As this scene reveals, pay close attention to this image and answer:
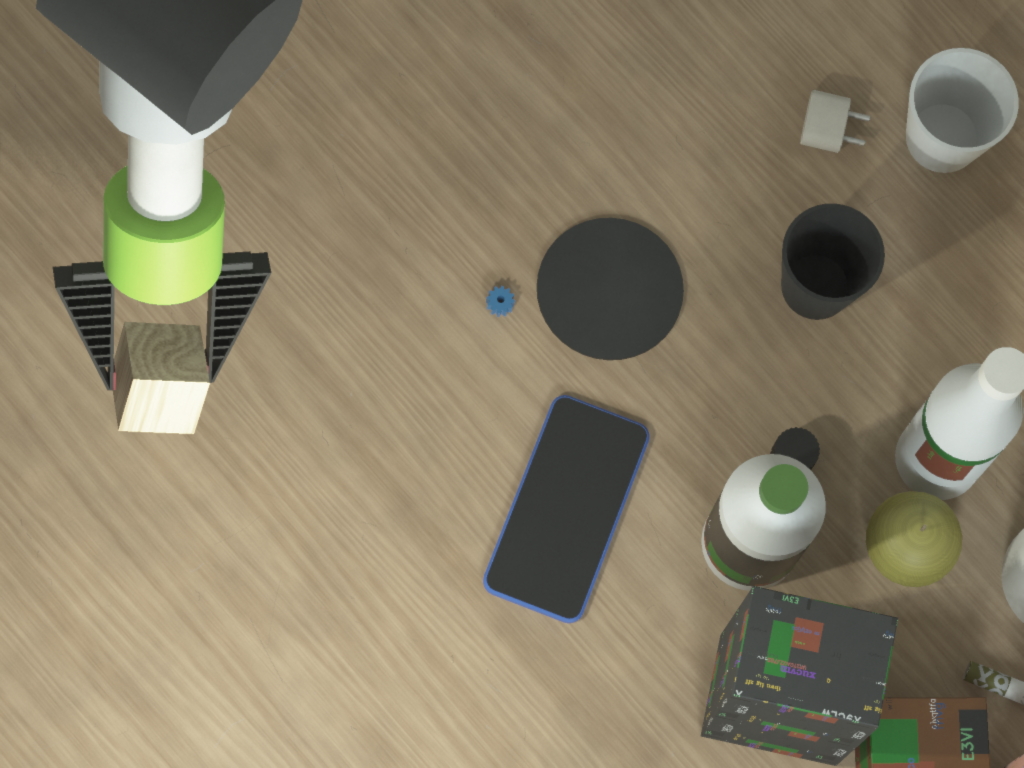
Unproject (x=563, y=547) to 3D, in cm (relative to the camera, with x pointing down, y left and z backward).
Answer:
(11.1, -3.5, -218.2)

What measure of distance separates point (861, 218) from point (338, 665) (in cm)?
46.6

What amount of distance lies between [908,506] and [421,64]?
468 mm

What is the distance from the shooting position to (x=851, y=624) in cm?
201.4

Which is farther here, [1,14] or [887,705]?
[1,14]

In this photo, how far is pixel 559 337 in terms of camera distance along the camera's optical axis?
87.59 inches

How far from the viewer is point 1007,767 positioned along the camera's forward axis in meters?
2.109

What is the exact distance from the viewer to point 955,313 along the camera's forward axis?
2251 millimetres

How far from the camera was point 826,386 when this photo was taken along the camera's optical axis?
2231mm

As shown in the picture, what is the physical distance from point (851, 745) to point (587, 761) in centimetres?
18.6

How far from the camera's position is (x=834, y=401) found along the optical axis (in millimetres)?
2229

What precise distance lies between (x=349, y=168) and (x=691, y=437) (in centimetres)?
30.5

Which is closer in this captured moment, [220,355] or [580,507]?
[220,355]

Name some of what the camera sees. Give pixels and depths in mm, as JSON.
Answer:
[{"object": "plug", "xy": [828, 122], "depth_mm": 2264}, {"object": "cap", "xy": [798, 446], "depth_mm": 2194}]

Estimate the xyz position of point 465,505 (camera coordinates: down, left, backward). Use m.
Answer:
(0.083, 0.032, -2.194)

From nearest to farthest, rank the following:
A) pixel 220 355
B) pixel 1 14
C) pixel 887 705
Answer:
pixel 220 355 < pixel 887 705 < pixel 1 14

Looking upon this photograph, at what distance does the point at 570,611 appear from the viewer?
2171 millimetres

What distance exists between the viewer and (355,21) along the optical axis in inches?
89.78
